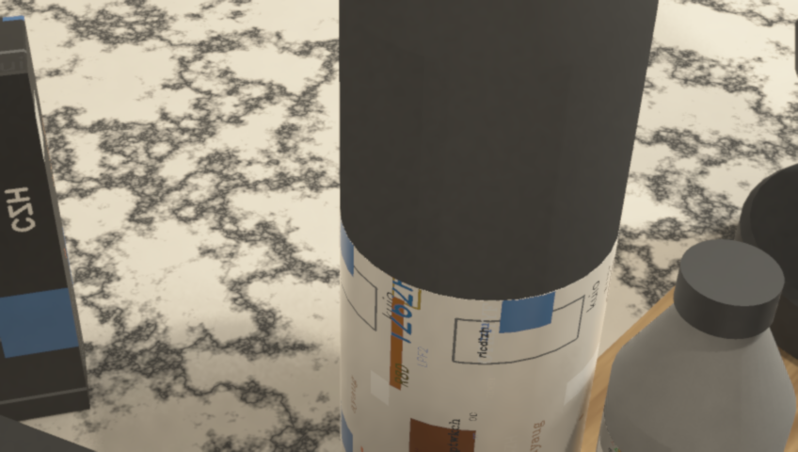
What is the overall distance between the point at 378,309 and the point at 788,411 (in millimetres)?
130

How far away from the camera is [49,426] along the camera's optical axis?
52.1 centimetres

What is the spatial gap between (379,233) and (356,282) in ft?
0.096

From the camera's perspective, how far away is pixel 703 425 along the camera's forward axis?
370 mm

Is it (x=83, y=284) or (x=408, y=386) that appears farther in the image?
(x=83, y=284)

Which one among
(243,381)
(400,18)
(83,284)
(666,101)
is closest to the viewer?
(400,18)

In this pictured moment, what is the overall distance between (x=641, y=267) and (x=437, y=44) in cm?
32.7

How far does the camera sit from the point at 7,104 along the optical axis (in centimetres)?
42.9

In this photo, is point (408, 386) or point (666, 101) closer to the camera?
point (408, 386)

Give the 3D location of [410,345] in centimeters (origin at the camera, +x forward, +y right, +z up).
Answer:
(37.5, 0.4, -3.6)

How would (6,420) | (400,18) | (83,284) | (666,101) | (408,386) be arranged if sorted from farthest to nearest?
(666,101)
(83,284)
(408,386)
(6,420)
(400,18)

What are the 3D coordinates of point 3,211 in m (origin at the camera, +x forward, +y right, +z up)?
(0.455, -0.145, 0.005)

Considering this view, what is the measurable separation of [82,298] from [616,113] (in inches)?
13.03

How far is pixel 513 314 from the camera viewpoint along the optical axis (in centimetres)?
36.1

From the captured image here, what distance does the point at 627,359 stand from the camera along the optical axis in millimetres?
391

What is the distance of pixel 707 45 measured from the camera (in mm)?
783

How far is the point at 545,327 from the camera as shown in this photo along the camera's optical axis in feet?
1.209

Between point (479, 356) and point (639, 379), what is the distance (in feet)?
0.170

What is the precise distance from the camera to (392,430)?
40.3 centimetres

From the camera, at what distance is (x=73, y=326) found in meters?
0.497

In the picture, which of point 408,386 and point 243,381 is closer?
point 408,386

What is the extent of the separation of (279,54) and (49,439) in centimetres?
43.7

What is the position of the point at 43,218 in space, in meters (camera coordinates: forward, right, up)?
(0.462, -0.132, 0.003)
